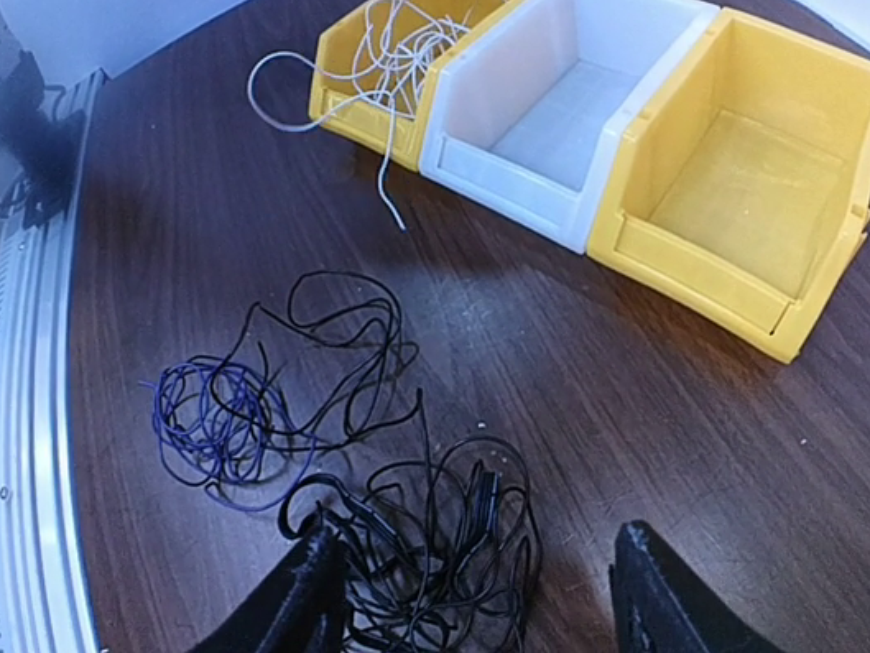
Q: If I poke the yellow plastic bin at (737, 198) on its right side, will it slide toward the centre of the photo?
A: Yes.
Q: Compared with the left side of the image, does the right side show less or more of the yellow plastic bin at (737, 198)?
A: More.
